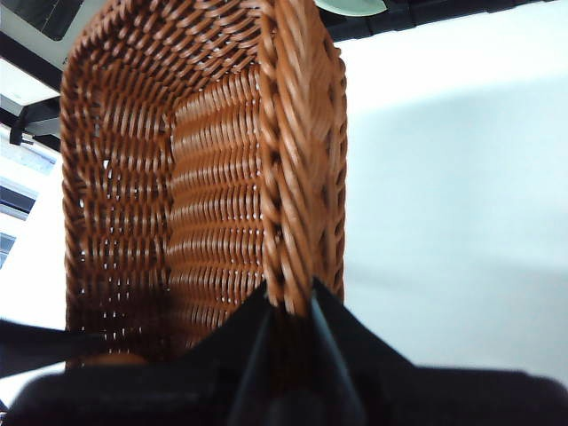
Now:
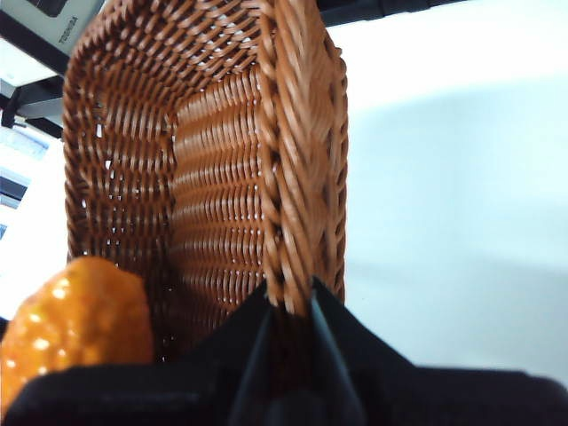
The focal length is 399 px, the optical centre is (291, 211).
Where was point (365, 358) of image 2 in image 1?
on the gripper
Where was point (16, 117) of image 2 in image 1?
[24, 134]
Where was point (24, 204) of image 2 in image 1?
[32, 216]
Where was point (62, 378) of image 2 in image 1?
on the gripper
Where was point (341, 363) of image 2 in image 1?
on the gripper
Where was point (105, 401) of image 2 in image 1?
on the gripper
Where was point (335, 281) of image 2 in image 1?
on the gripper
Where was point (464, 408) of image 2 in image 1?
on the gripper
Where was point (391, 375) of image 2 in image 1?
on the gripper
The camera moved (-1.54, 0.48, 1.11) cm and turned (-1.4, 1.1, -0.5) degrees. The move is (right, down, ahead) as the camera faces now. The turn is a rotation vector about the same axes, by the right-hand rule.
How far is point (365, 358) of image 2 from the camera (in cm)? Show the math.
Same point in image 1: it moves with the camera, so can't triangulate
Depth by eye ≈ 8.2 cm
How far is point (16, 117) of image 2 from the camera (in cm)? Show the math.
Same point in image 1: (24, 134)
Lens distortion: small
Corrected for the turn = (24, 134) rotated by (1.4, -1.1, 0.5) degrees = (12, 120)
Disparity in x = 12 − 16 = -4 px, too small to triangulate
Depth by eye ≈ 74.1 cm
